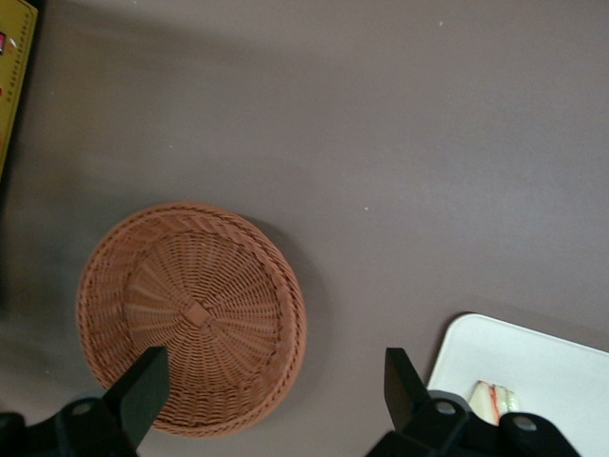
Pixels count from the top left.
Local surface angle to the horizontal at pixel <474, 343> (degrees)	1
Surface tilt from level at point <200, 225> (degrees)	57
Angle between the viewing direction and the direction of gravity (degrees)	8
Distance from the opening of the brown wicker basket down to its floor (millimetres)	46
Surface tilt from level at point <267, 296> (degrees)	4
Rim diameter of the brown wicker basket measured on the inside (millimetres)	271
